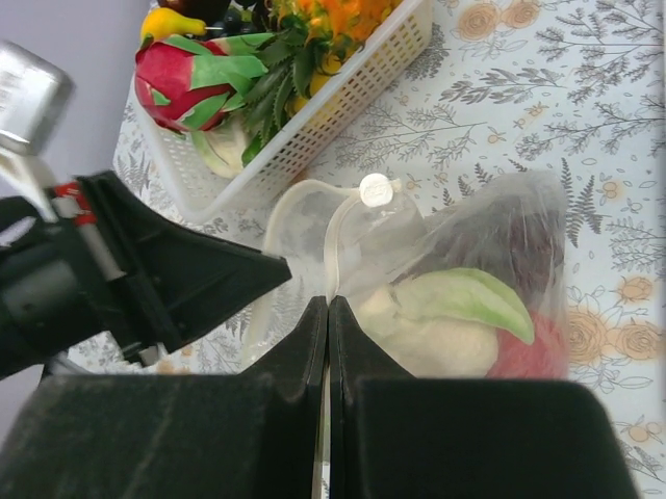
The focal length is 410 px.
Query: Depth comparison between the surface at [137, 375] and the surface at [103, 174]: which is farther?
Options: the surface at [137, 375] | the surface at [103, 174]
Result: the surface at [103, 174]
Query: How far away from the viewer does the surface at [463, 94] sit?
Options: 403 mm | 189 mm
Result: 403 mm
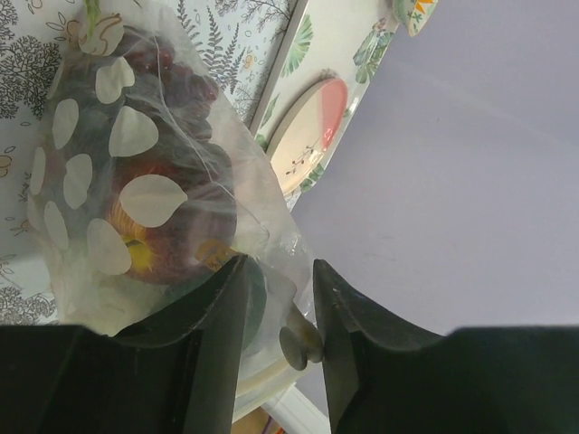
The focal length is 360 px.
Query: Depth comparison between the surface at [300, 150] and the surface at [174, 137]: which is farther?
Options: the surface at [300, 150] | the surface at [174, 137]
Result: the surface at [300, 150]
Query: How far away from the viewer does the surface at [251, 14] sit?
Options: 623 mm | 175 mm | 330 mm
Result: 330 mm
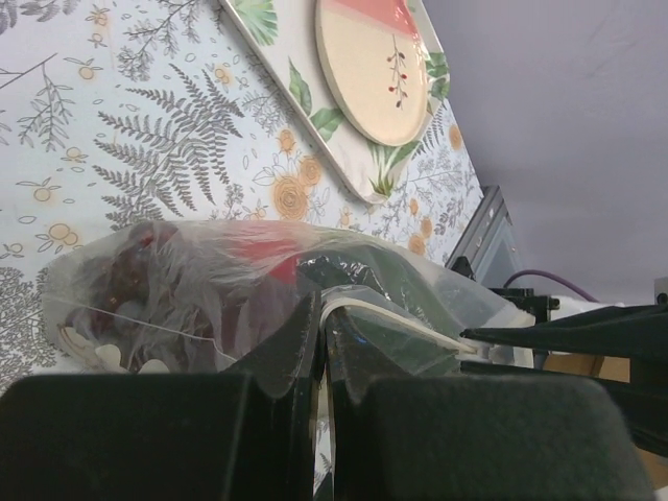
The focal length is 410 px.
Query: Depth comparison between the surface at [460, 111] and the surface at [57, 92]: which is farther?
Options: the surface at [57, 92] | the surface at [460, 111]
Result: the surface at [460, 111]
Query: How far away from the viewer does the surface at [198, 191] sit?
Options: 325 mm | 675 mm
Result: 325 mm
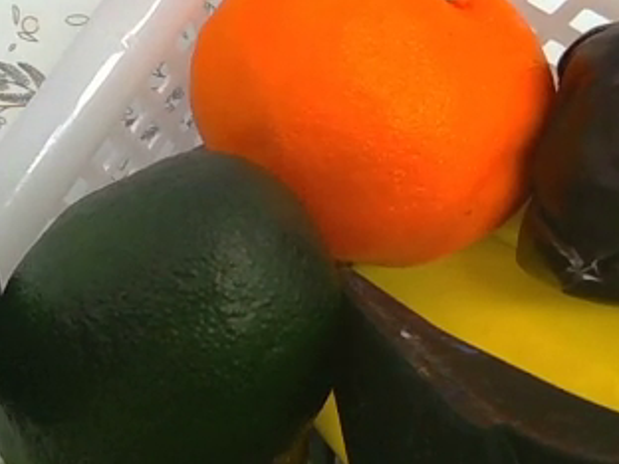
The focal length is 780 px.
Query: How far away from the viewer does the surface at [455, 34] sit?
Options: 49 mm | 145 mm | 84 mm | 28 mm
Result: 145 mm
